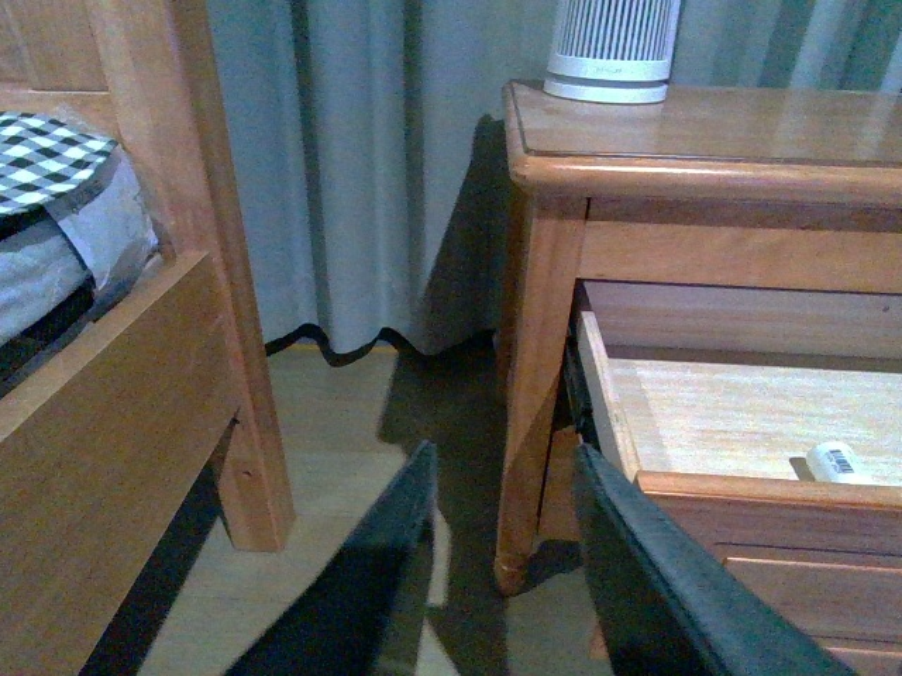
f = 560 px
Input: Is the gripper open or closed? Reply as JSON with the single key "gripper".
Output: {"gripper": "open"}
Input: Work out how far the gripper fingertips are from the bottle located at 849,462. Round it. Reply in plain English.
Output: The bottle located at 849,462 is located 0.34 m from the end effector's fingertips.
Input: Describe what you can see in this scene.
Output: A wooden desk stands on a wood floor in front of a blue-grey curtain, with a white cylindrical device on top and a small white object inside its pulled-out drawer. On the left is a wooden frame holding bundled material and a black-and-white checked cloth. Two dark, blurry gripper fingers reach in from the bottom.
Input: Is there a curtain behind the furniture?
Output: Yes, a curtain hangs behind it.
